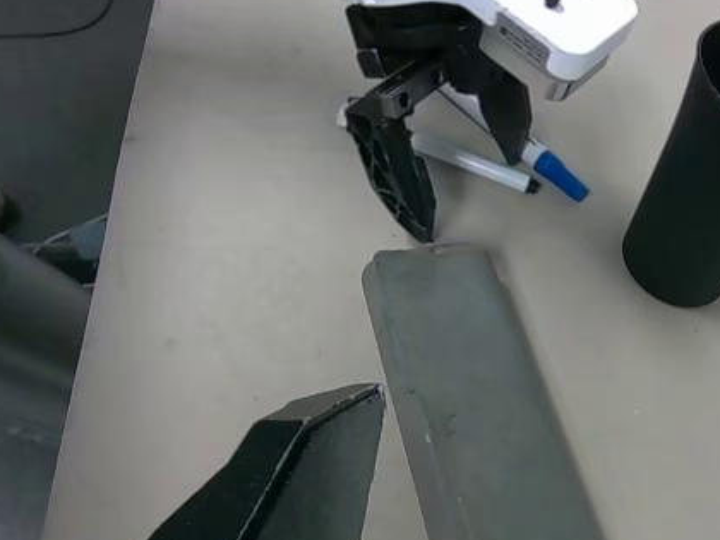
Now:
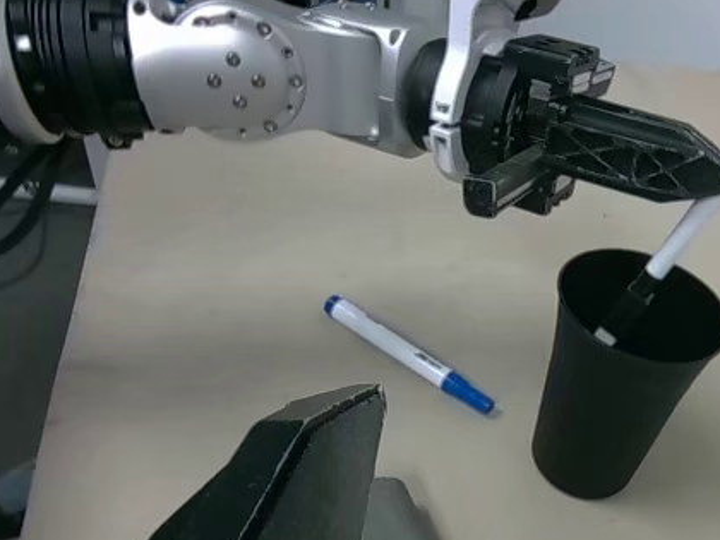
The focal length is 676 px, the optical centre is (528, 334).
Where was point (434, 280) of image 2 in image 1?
hidden
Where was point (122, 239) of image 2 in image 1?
out of view
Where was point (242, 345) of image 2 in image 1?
[325, 89]
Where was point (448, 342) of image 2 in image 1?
[547, 117]
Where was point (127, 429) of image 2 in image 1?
[203, 159]
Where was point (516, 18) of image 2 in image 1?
out of view
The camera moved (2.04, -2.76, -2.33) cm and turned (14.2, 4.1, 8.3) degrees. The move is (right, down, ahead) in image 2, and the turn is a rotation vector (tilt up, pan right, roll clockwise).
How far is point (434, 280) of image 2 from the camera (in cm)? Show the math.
Same point in image 1: hidden, so can't triangulate
Depth ≈ 45.2 cm
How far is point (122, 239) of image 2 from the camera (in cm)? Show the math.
Same point in image 1: out of view, so can't triangulate
Depth ≈ 42.8 cm
